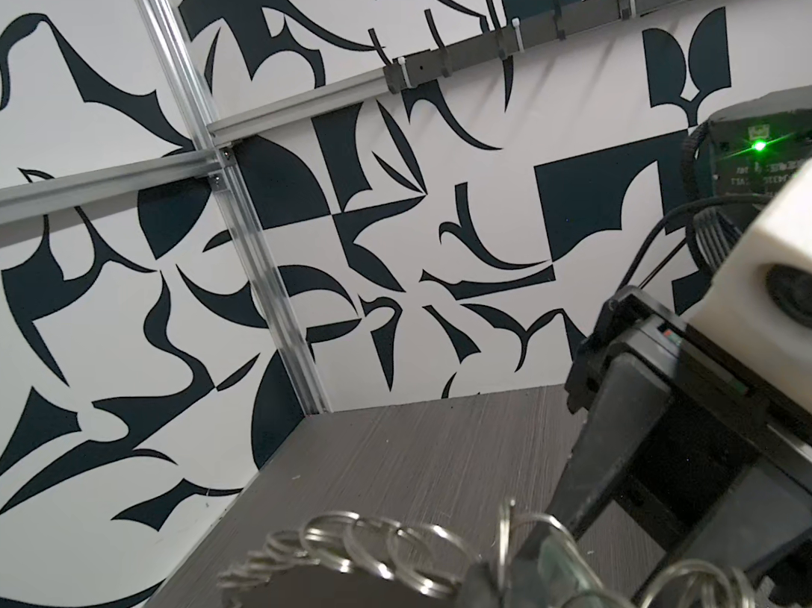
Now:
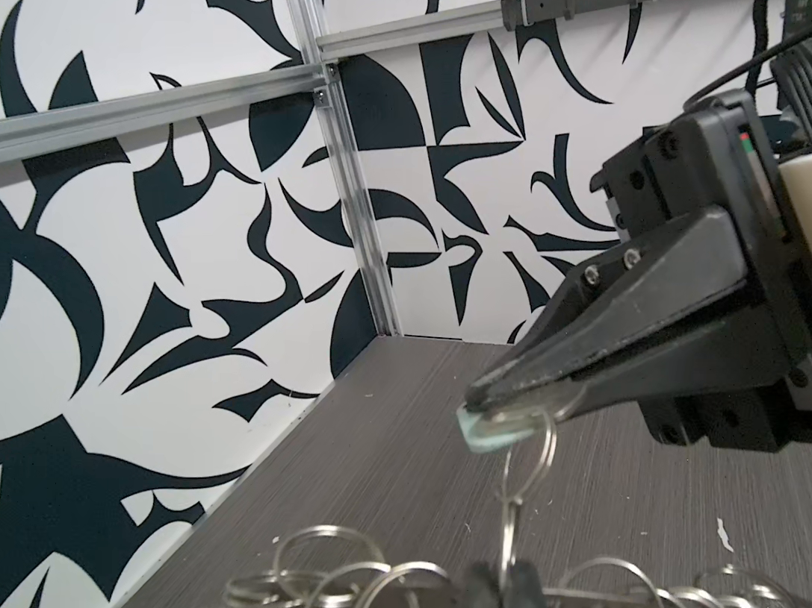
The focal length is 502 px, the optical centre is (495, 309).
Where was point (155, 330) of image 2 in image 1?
[35, 439]
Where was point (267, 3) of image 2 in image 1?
[151, 96]
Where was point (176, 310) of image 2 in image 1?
[61, 415]
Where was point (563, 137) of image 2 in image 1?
[462, 186]
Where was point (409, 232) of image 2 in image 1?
[326, 303]
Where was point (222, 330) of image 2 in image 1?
[120, 430]
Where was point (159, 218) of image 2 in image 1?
[35, 316]
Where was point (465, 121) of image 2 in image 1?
[366, 185]
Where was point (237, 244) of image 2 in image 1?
[132, 336]
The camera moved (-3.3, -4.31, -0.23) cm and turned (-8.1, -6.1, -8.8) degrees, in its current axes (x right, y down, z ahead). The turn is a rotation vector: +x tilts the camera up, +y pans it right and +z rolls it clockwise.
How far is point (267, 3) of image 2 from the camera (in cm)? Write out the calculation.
Same point in image 1: (151, 96)
Lens distortion: small, but non-square pixels can throw off triangulation
Depth ≈ 68.8 cm
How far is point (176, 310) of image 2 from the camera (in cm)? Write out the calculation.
Same point in image 1: (61, 415)
Lens distortion: small
Without the rotation = (61, 415) rotated by (8.1, 6.1, 8.8) degrees = (146, 280)
Parallax in x = 146 - 176 = -30 px
Pixels from centre = 146 - 495 = -349 px
Depth = (focal length * move right - pixels from centre * move ahead) / parallax = (502 * (-3.3) - (-349) * (-0.23)) / (-30) = (-1656.6 - 80.27) / (-30) = -1736.87 / (-30) = 57.9 cm
